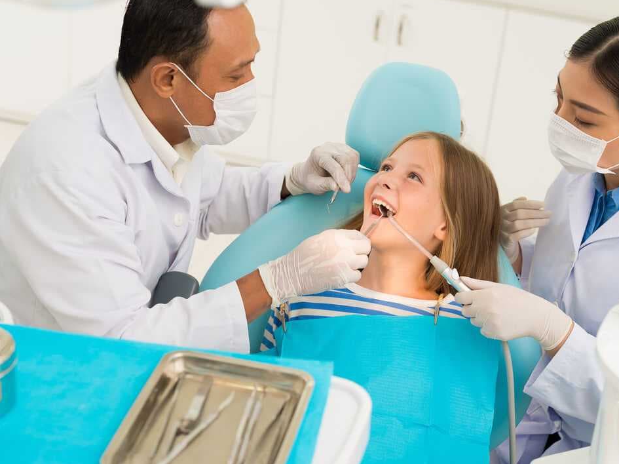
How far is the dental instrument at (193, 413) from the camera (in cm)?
96.3
